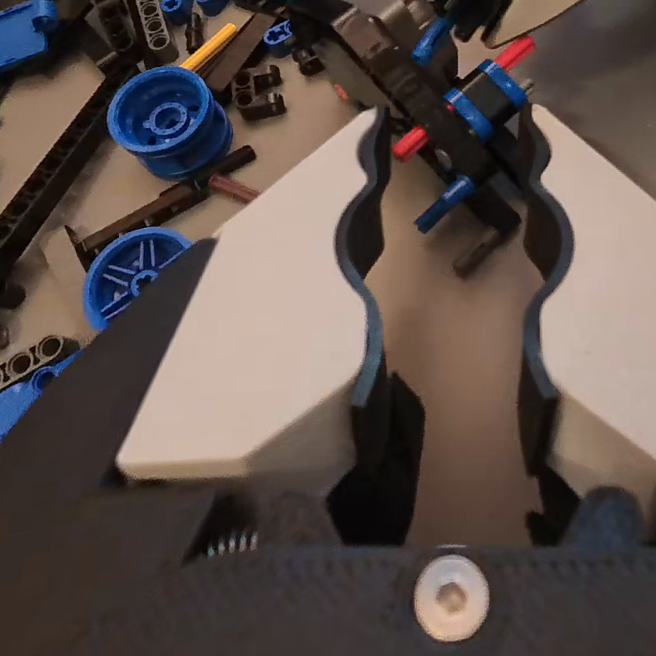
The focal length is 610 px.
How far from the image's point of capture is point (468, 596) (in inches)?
2.24

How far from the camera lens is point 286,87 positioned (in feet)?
0.66

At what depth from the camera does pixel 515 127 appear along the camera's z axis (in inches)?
6.70

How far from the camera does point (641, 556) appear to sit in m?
0.05

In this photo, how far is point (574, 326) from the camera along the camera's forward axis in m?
0.08

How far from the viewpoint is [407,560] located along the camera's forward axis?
58 mm
